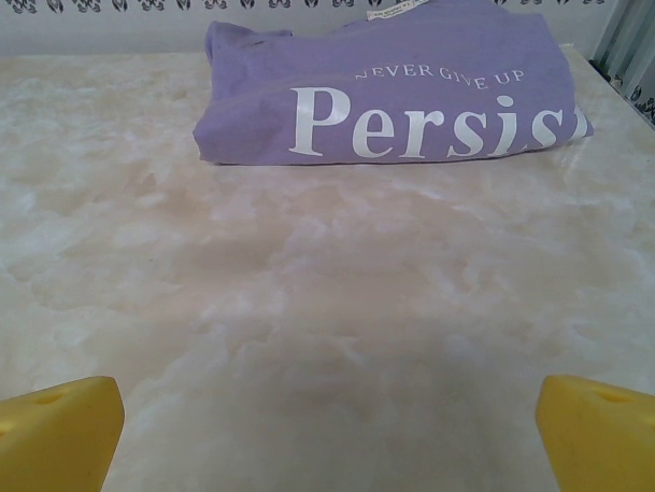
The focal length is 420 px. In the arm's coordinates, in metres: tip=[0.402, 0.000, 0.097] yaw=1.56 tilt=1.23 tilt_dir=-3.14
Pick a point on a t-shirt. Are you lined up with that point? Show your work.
T-shirt: at (398, 83)
Spot straight below the gripper: below the image
Offset right in the image: about 0.043 m
Offset up in the image: about 0.210 m
Image right, in the arm's axes = (cos(yaw), sin(yaw)) = (cos(1.56), sin(1.56)) = (0.011, 1.000)
Image up, in the arm's axes = (-sin(yaw), cos(yaw)) = (-1.000, 0.011)
Move = offset right * image right + offset up * image up = 0.043 * (0.011, 1.000) + 0.210 * (-1.000, 0.011) = (-0.210, 0.045) m
New position = tip + move = (0.402, 0.000) + (-0.210, 0.045) = (0.192, 0.045) m
Length of the move = sqrt((-0.210)^2 + 0.045^2) = 0.215 m
Lined up (within 0.02 m)? 0.215 >= 0.02, so no
